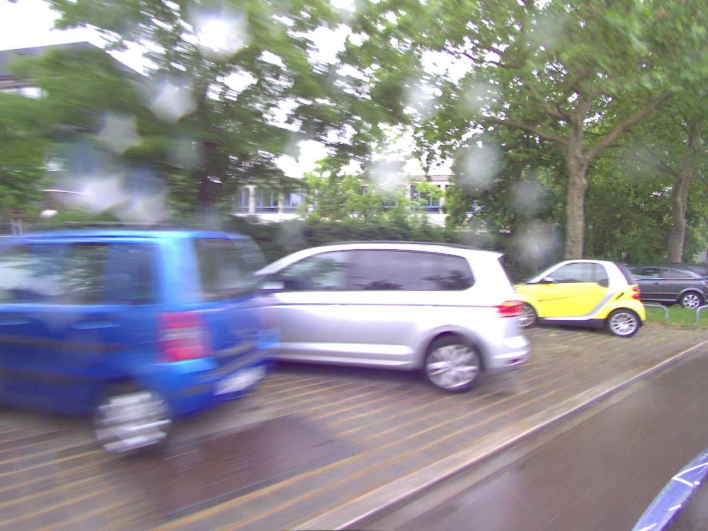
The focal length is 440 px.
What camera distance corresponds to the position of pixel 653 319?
1096 centimetres

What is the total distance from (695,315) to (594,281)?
14.7 ft

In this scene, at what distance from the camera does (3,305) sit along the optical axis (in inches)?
135

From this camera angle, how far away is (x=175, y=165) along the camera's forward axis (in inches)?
323

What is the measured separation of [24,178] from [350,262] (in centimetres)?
1644

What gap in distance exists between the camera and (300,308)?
519 cm

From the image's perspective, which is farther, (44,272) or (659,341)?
(659,341)

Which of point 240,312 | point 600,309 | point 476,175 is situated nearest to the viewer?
point 240,312

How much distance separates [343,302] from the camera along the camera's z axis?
5055 mm

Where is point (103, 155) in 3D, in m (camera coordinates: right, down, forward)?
(-4.40, -1.85, 7.49)

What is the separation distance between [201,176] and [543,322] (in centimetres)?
822

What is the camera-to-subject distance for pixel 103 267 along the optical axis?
11.6 ft

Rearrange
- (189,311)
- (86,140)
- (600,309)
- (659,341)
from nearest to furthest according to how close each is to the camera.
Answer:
(189,311), (86,140), (659,341), (600,309)

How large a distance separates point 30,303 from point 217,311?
150 cm

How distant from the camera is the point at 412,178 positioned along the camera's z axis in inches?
1156

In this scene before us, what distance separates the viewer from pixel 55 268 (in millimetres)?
3346

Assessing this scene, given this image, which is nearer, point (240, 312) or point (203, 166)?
point (240, 312)

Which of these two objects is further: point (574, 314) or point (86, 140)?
point (574, 314)

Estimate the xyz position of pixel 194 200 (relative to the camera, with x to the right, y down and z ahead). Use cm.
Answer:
(-383, -150, 1030)

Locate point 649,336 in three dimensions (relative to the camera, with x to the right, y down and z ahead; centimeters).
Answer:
(584, 134, 899)

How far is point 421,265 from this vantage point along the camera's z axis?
16.5ft

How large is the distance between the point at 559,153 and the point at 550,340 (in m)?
11.2

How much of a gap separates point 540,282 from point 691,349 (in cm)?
273
